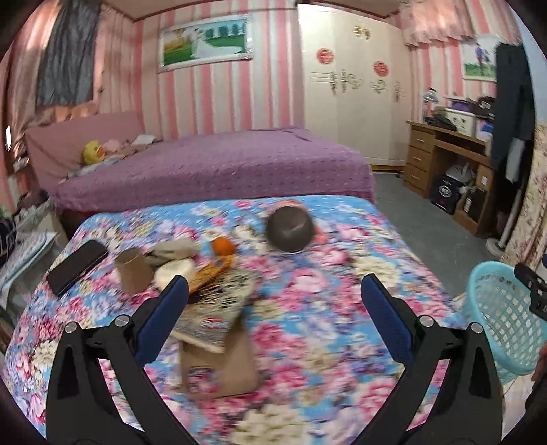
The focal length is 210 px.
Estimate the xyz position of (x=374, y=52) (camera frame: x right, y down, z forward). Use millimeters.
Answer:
(1260, -2050, 1791)

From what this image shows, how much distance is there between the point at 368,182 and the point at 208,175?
0.808 metres

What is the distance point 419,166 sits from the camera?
1.746m

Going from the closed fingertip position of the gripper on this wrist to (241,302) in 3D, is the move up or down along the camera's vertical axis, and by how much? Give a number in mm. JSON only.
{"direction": "down", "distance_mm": 53}

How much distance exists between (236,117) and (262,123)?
36.7 centimetres

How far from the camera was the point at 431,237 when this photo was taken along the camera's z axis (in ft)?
3.806

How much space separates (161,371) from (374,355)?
21.4 cm

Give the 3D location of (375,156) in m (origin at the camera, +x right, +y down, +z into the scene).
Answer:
(1.321, -0.789, 2.422)

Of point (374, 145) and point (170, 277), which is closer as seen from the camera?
point (170, 277)

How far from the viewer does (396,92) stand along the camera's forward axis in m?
2.044

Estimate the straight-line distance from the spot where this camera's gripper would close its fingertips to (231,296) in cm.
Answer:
10.9

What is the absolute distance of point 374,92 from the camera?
204.1cm

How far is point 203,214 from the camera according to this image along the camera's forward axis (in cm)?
41.5

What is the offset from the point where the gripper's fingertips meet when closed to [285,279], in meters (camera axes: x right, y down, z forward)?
(0.017, 0.047, 0.142)

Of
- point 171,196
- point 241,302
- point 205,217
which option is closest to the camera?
point 241,302

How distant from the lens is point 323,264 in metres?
0.293

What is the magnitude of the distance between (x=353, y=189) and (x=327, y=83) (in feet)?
5.454

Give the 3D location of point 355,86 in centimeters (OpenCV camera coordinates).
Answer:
(96.3, -153.8, 200.4)

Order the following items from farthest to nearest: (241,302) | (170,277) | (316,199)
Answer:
(316,199), (170,277), (241,302)

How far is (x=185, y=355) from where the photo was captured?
16.8cm

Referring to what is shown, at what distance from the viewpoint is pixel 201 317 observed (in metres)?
0.192

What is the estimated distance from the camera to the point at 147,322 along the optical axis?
0.065 metres

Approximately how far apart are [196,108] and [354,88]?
2.049 m

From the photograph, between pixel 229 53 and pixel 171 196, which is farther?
pixel 229 53

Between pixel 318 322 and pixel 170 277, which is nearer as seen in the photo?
pixel 318 322

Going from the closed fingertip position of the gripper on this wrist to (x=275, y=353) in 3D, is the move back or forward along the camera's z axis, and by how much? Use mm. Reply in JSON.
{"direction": "forward", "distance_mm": 48}

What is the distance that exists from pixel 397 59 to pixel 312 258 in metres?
3.058
